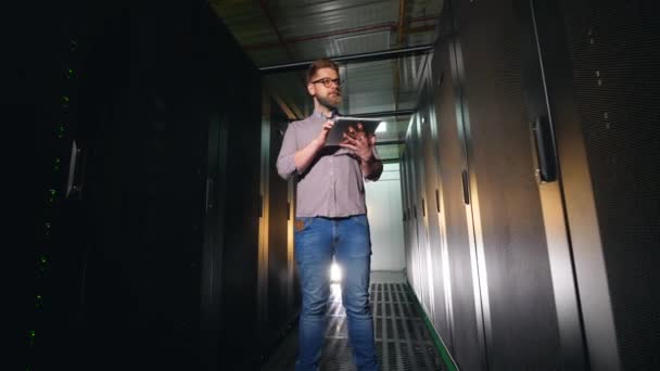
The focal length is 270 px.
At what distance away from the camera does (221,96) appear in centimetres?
154

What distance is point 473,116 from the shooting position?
108 centimetres

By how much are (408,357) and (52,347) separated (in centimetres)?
200

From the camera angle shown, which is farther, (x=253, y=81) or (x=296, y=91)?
(x=296, y=91)

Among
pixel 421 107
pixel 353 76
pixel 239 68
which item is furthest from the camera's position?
pixel 353 76

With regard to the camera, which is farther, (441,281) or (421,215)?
(421,215)

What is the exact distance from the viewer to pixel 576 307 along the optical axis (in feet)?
1.83

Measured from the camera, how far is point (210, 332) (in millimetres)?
1305

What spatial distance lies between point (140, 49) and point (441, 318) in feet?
7.56

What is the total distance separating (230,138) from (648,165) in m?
1.65

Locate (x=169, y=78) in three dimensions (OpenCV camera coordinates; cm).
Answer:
(-69, -46, 114)

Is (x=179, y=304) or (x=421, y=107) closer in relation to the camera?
(x=179, y=304)

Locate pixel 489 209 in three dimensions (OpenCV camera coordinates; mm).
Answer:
(598, 92, 1002)

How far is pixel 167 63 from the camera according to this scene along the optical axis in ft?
3.70

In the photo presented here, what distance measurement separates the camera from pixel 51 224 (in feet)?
2.20

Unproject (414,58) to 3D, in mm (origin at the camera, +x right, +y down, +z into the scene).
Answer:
(1036, -1571, 3281)

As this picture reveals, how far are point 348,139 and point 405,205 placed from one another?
3207 millimetres

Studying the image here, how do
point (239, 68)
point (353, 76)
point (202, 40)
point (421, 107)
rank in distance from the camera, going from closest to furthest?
1. point (202, 40)
2. point (239, 68)
3. point (421, 107)
4. point (353, 76)

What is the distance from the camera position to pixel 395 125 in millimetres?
5398

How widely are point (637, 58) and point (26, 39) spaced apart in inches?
49.2

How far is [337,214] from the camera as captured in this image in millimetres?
1295

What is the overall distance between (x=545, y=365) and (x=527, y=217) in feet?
1.27

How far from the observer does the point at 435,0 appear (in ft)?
8.11
